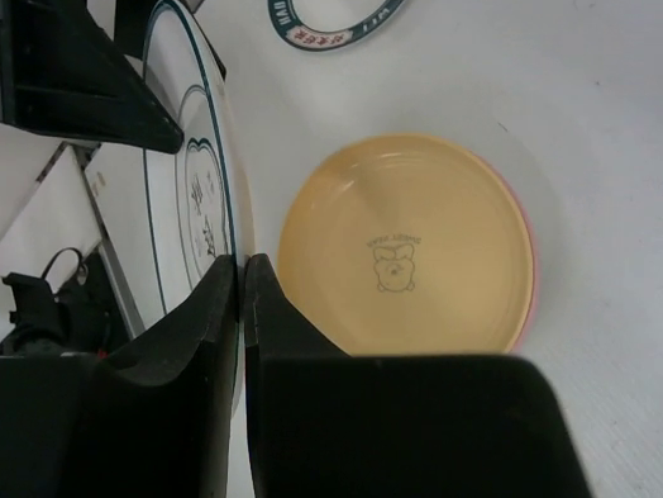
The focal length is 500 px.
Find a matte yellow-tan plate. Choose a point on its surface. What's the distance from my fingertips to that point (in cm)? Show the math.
Where the fingertips would meet: pixel (244, 264), depth ≈ 14.9 cm
Matte yellow-tan plate: pixel (406, 247), depth ≈ 38.2 cm
Ahead = object depth - fingertip depth = 38.2 - 14.9 = 23.3 cm
Right of the fingertips ≈ 11.6 cm
Down from the fingertips ≈ 1.7 cm
Total distance = √(ahead² + right² + down²) = √(23.3² + 11.6² + 1.7²) = 26.1 cm
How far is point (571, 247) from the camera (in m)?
0.330
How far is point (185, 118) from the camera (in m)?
0.239
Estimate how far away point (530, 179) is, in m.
0.354
